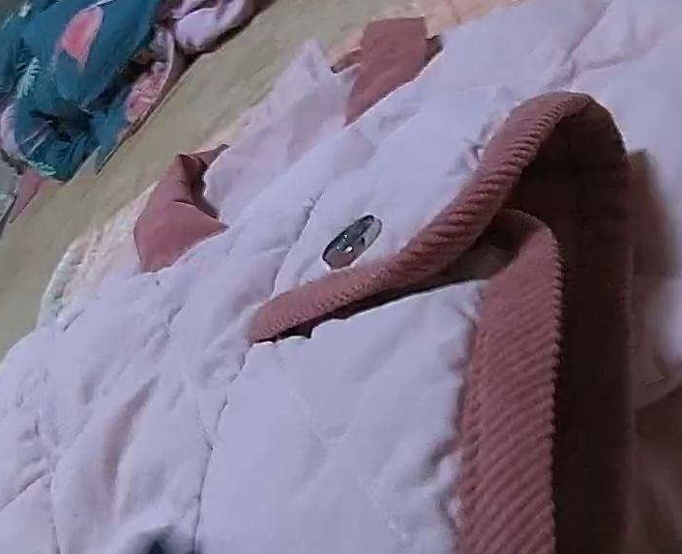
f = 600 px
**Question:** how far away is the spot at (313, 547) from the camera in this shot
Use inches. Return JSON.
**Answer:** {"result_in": 3.3}

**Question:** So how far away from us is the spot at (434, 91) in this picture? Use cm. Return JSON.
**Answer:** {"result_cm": 22.7}

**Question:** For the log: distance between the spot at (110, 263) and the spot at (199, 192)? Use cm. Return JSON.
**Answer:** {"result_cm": 22.1}

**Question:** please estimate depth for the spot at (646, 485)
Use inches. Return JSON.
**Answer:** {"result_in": 4.4}

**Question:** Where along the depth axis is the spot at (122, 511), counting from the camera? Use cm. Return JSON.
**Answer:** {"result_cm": 14.3}

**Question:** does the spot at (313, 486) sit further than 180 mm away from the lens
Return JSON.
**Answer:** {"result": false}

